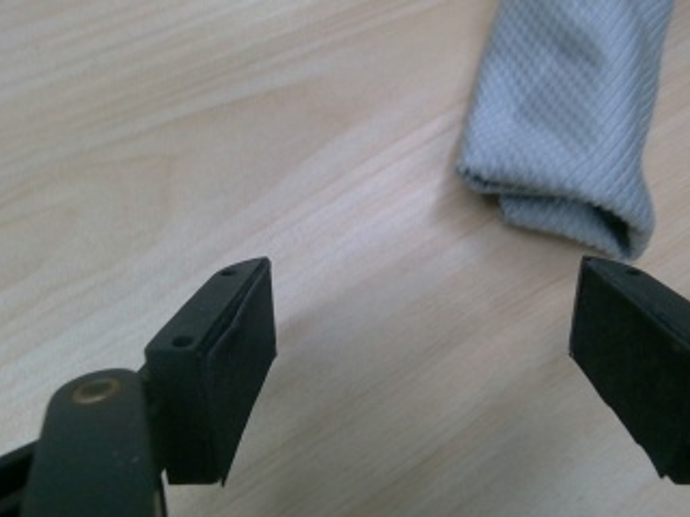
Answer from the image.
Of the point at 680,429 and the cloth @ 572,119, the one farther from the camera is the cloth @ 572,119.
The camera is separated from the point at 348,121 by 14.6 centimetres.
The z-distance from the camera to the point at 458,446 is 12.2 centimetres.
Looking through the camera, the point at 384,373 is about 12.6 centimetres away.
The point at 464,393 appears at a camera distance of 12.6 centimetres.
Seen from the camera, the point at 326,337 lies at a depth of 12.9 centimetres.
